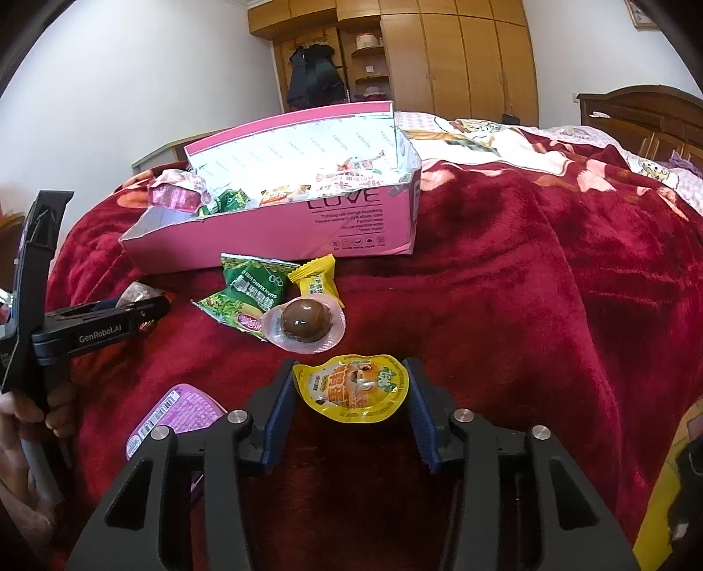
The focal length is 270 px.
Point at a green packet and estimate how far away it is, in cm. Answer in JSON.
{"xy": [255, 282], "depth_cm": 16.3}
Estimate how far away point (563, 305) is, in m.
0.102
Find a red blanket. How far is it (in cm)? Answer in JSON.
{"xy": [550, 302], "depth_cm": 10.5}
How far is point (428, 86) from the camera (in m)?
2.028
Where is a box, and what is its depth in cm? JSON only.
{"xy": [372, 221], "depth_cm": 16.3}
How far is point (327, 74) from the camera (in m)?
2.314
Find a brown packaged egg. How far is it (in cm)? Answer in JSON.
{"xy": [311, 324], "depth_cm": 13.9}
